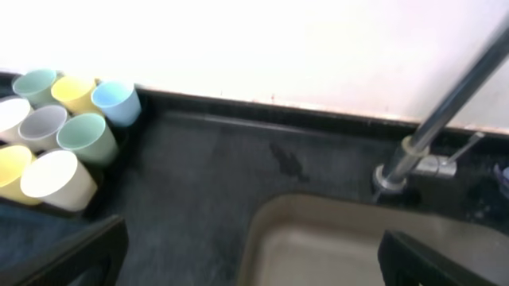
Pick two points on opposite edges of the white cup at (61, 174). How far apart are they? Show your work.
Actual size ~ 7.9 cm
Edge pixels: (51, 203), (70, 152)
Size in the image = sqrt((70 - 51)**2 + (203 - 152)**2) = 54 px
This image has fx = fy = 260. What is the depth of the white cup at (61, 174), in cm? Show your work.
Depth = focal length * actual size / size in the image = 260 * 7.9 / 54 = 38.0 cm
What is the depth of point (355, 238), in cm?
40.5
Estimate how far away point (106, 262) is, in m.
0.083
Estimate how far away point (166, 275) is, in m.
0.377
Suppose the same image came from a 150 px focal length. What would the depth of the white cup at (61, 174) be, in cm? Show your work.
Depth = focal length * actual size / size in the image = 150 * 7.9 / 54 = 21.9 cm
